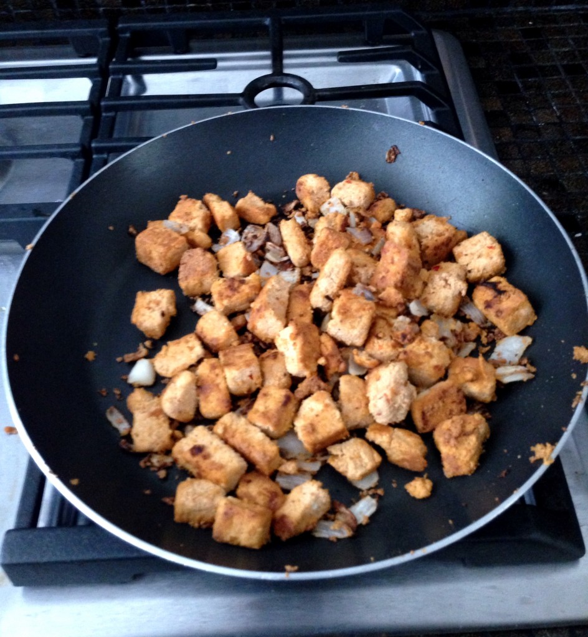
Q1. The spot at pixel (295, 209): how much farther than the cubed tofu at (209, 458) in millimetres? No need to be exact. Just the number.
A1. 100

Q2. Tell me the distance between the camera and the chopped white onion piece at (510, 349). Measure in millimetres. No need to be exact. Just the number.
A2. 422

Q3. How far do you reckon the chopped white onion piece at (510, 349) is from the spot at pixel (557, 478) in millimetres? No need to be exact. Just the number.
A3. 69

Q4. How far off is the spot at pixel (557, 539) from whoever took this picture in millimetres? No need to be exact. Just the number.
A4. 365

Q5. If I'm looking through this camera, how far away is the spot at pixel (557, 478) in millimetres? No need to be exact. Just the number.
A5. 383

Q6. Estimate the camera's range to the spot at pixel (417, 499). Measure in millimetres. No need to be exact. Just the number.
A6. 385

